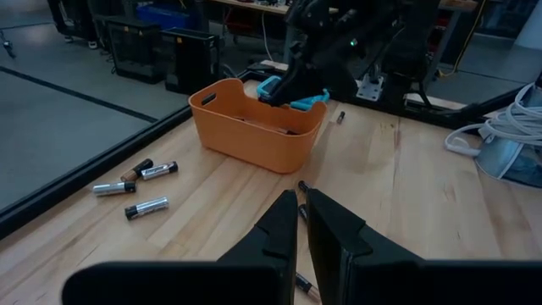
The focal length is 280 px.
* **fingertips → the small orange plastic bin at (262, 134):** 27.6 centimetres
